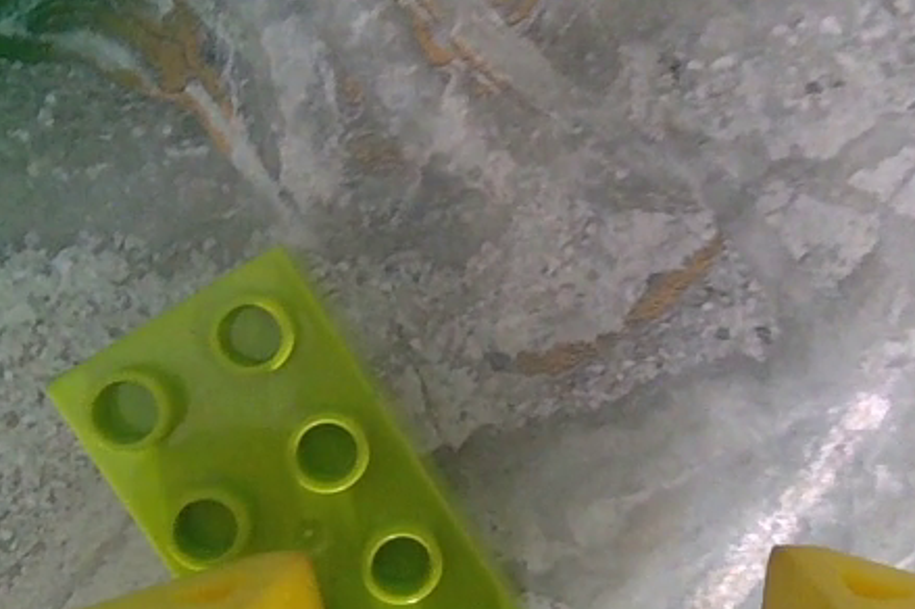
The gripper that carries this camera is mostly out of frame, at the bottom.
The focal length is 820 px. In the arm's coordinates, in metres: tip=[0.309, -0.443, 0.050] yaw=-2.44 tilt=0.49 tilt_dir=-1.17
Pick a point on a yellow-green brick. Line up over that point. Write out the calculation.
Yellow-green brick: at (307, 516)
Spot straight below the gripper: (505, 528)
Error right in the picture ≈ -0.026 m
Error up in the picture ≈ 0.008 m
Picture right, in the arm's axes = (cos(yaw), sin(yaw)) = (cos(-2.44), sin(-2.44)) = (-0.764, -0.645)
Picture up, in the arm's axes = (-sin(yaw), cos(yaw)) = (0.645, -0.764)
Move = error right × picture right + error up × picture up = -0.026 × (-0.764, -0.645) + 0.008 × (0.645, -0.764) = (0.025, 0.011) m
Target = tip + move = (0.309, -0.443) + (0.025, 0.011) = (0.334, -0.432) m
Length of the move = √(0.025² + 0.011²) = 0.027 m
Lined up to begin with (within 0.02 m)? 0.027 ≥ 0.02, so no
